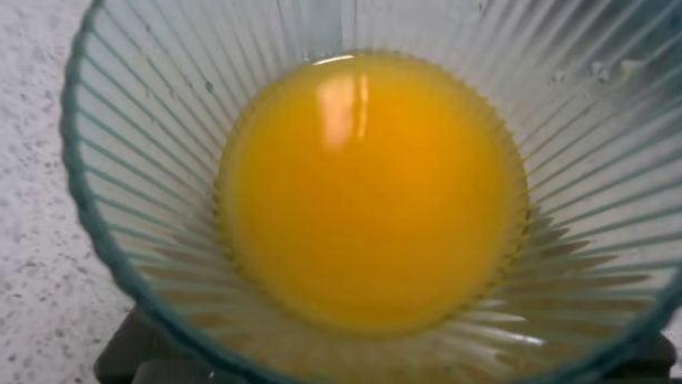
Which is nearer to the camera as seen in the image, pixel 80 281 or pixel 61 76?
pixel 80 281

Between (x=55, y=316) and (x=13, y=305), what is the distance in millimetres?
21

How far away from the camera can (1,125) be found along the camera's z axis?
0.181 metres

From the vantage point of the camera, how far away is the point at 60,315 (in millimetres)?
145

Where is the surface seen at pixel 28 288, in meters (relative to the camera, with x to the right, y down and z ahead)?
(-0.136, 0.042, 0.150)

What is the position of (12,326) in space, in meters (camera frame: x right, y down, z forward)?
(-0.138, 0.056, 0.144)

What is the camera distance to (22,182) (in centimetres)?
16.8

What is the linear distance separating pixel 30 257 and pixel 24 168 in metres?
0.048

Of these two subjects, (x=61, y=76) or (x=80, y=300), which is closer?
(x=80, y=300)

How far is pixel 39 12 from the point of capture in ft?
0.686

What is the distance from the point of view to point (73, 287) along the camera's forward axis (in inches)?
5.89

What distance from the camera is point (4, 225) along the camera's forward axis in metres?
0.161

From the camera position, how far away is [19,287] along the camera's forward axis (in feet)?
0.493

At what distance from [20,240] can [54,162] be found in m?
0.039

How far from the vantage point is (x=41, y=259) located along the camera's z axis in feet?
0.506

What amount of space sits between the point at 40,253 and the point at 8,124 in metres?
0.079

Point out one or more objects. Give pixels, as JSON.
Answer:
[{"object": "liquid", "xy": [371, 193]}]
